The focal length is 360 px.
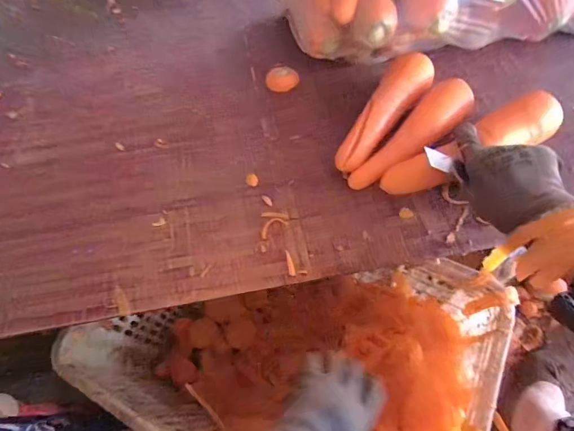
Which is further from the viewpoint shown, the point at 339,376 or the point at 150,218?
the point at 150,218

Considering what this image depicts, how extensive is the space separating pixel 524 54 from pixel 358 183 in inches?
14.52

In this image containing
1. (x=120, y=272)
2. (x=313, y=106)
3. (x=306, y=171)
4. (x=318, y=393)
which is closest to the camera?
(x=318, y=393)

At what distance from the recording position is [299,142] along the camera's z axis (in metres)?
0.51

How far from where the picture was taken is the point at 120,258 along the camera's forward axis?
44.5 cm

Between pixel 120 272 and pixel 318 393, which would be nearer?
pixel 318 393

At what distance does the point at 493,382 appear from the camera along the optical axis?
40.1 centimetres

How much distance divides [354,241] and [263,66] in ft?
1.14

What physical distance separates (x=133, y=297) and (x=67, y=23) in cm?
57.6

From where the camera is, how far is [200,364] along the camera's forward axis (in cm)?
67.9

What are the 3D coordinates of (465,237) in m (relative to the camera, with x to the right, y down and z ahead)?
(0.210, 0.026, 0.429)

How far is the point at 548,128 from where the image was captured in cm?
43.6

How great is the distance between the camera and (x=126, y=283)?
0.42 m

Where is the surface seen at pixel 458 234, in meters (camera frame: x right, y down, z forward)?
(0.204, 0.023, 0.434)

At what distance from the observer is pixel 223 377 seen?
2.122 feet

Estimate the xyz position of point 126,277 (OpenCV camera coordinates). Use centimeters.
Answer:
(-19.0, 7.4, 43.0)

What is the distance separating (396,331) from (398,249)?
20.4 centimetres

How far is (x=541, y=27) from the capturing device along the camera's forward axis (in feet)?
1.65

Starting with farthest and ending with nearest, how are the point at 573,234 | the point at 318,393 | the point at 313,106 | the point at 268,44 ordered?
the point at 268,44 > the point at 313,106 > the point at 318,393 > the point at 573,234

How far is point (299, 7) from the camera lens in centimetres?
50.7

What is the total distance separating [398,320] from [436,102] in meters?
0.33

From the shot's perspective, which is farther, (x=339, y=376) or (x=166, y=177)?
(x=166, y=177)

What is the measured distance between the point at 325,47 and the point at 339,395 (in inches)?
17.18
